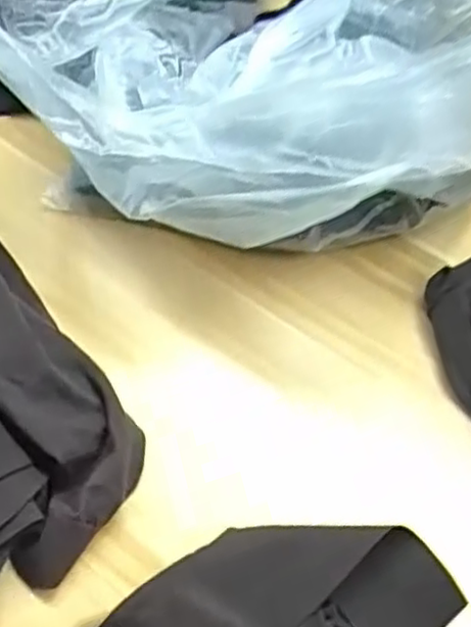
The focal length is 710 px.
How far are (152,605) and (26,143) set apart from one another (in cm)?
47.6

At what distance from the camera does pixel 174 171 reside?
53.4 cm

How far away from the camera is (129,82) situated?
1.908ft

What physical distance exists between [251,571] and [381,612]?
91 mm

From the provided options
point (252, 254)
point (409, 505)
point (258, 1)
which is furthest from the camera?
point (258, 1)

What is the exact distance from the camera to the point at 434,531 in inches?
21.69

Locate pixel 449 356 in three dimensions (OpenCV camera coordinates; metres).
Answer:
(0.173, 0.036, 0.576)

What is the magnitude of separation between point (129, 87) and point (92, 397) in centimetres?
24.9

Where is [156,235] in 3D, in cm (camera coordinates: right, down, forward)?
(-6.9, -6.8, 63.5)

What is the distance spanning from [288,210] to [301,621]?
277mm

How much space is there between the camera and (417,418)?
1.879 ft

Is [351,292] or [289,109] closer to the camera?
[289,109]

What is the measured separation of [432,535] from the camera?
1.807ft

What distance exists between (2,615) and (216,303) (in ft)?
0.958

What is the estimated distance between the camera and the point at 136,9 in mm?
603

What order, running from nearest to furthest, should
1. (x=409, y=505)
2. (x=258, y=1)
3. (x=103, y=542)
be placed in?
1. (x=103, y=542)
2. (x=409, y=505)
3. (x=258, y=1)

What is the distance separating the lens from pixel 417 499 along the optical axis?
56.1 cm

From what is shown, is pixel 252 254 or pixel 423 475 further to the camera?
pixel 252 254

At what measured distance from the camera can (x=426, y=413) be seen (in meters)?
0.569

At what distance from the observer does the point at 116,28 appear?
1.940ft

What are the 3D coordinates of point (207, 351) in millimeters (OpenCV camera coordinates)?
(-23, 33, 602)

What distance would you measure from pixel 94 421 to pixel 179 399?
0.093 m

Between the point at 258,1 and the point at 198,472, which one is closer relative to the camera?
the point at 198,472
